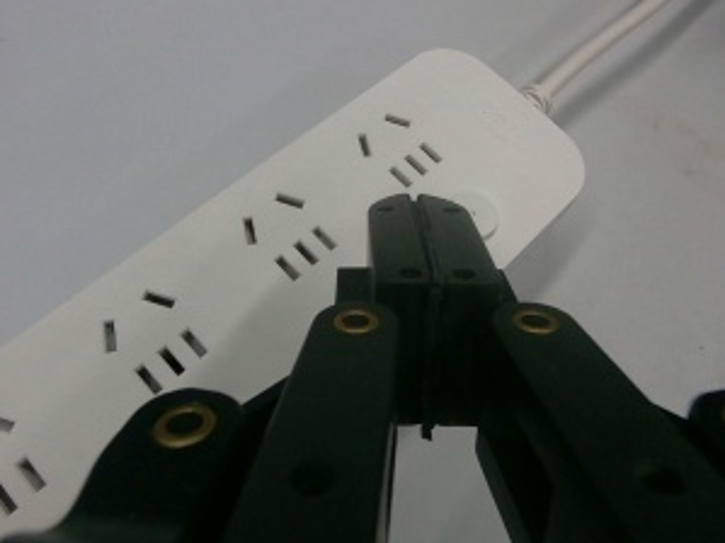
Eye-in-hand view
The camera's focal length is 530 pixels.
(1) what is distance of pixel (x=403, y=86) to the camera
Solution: around 164 mm
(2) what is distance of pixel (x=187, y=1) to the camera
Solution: around 210 mm
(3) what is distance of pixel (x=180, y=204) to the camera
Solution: around 175 mm
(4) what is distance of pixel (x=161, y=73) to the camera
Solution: around 195 mm
